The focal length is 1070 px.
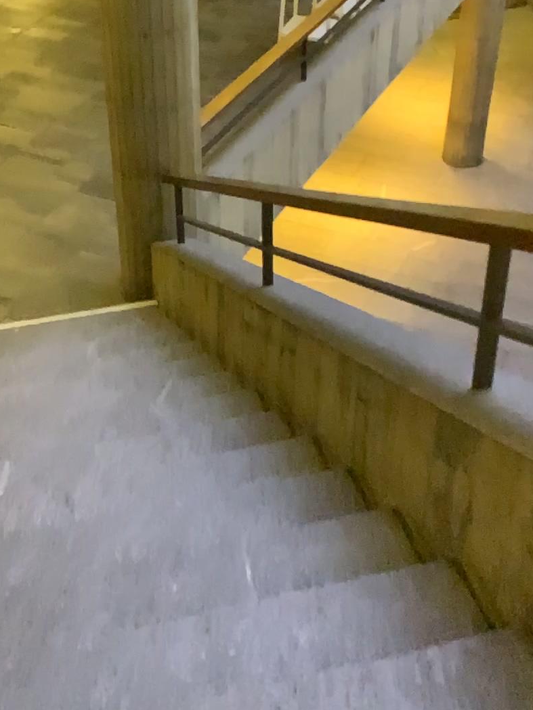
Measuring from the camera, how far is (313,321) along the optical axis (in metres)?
3.40

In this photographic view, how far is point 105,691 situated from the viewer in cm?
220

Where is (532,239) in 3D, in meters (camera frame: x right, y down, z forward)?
(0.50, -0.22, 2.02)

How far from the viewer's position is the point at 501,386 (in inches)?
94.5

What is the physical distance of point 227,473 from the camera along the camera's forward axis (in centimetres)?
340

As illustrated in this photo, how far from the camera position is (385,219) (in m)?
2.59

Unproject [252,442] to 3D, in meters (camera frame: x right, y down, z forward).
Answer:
(-0.05, 0.30, 3.68)

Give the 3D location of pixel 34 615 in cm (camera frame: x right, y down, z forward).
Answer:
(-55, 62, 257)

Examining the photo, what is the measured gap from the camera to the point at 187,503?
10.4 ft

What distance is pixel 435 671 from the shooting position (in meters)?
2.14

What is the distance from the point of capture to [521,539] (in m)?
2.17

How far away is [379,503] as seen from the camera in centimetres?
298
